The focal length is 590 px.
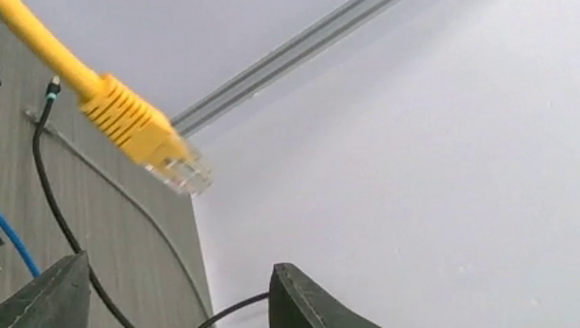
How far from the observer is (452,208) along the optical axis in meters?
0.687

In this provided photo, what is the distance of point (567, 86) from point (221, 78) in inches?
18.19

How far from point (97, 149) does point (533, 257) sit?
486mm

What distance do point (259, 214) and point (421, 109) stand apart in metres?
0.246

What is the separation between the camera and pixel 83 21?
2.565ft

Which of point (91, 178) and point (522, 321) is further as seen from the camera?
point (91, 178)

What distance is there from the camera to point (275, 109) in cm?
89.8

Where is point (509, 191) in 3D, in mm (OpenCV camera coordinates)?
(228, 31, 670)

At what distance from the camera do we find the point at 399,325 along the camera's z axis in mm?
642

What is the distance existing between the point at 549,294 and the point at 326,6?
0.494m

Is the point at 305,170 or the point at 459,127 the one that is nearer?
the point at 459,127

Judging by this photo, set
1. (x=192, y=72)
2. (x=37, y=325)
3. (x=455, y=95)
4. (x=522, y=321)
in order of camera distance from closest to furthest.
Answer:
1. (x=37, y=325)
2. (x=522, y=321)
3. (x=455, y=95)
4. (x=192, y=72)

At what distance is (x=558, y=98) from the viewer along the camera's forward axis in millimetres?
705

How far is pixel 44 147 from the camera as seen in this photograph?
58.7 centimetres

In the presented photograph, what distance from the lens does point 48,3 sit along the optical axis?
0.748 metres

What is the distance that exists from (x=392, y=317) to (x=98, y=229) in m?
0.329

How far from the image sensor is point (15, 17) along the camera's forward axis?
0.391 ft

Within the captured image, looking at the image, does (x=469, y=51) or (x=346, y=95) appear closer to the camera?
(x=469, y=51)

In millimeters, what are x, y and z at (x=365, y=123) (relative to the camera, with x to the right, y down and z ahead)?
(94, -52, 806)

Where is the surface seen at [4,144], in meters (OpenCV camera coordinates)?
(-0.274, -0.019, 0.531)

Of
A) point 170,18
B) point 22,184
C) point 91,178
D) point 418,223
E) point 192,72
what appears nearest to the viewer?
point 22,184

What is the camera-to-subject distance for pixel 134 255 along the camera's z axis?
2.097 ft

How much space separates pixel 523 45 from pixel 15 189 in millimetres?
602
